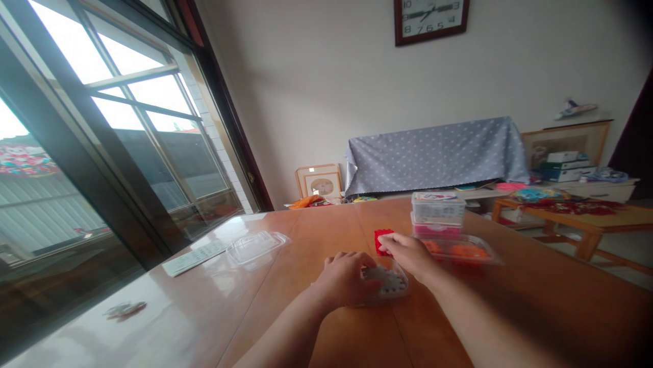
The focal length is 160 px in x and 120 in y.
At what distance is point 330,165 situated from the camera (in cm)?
172.6

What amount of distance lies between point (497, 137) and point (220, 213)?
9.506 feet

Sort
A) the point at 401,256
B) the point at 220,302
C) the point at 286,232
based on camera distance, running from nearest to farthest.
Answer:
the point at 401,256, the point at 220,302, the point at 286,232

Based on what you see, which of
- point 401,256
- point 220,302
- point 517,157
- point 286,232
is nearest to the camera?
point 401,256

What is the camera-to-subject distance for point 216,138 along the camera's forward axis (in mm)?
1565

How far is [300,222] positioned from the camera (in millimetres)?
788

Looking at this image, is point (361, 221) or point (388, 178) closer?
point (361, 221)

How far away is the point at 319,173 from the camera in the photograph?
1794 millimetres

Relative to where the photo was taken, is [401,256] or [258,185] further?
[258,185]

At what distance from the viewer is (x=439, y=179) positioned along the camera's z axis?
61.02 inches

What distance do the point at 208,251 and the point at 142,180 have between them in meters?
0.558

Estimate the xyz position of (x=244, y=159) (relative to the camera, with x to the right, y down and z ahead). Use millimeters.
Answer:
(-775, -367, 1514)

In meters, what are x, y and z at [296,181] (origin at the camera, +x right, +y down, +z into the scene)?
(-0.354, -0.108, 1.836)

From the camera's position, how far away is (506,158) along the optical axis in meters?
1.418

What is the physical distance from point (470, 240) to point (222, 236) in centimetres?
93.5

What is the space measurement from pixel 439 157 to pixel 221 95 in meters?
1.936

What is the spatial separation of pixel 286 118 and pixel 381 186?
4.430 feet

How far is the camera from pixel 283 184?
184.8 centimetres

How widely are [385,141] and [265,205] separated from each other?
148.2 centimetres

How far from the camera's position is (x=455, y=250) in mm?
401

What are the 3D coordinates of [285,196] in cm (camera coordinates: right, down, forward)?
(-49.8, 12.5, 189.8)

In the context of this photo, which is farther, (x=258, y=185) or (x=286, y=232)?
(x=258, y=185)

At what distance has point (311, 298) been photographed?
0.798 ft
